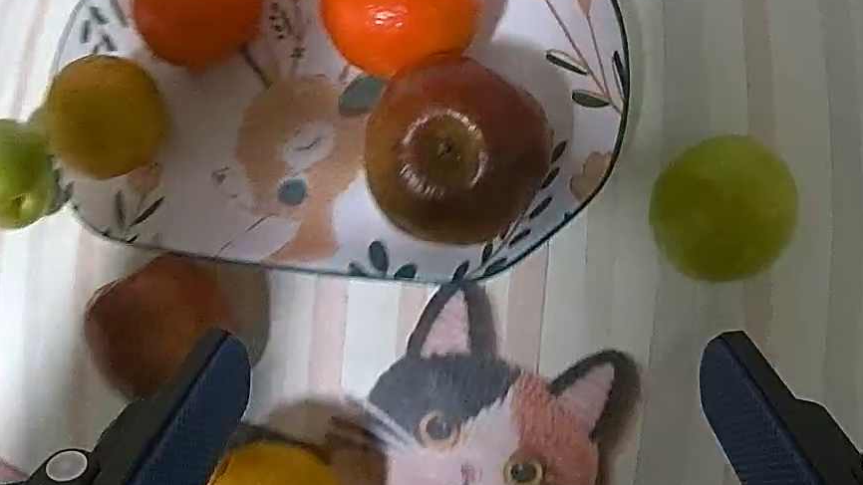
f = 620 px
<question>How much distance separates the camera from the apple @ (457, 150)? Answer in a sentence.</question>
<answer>The apple @ (457, 150) has a depth from the camera of 19.1 centimetres.</answer>
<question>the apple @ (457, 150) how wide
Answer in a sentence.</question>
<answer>From the image, the width of the apple @ (457, 150) is estimated at 6.0 centimetres.</answer>
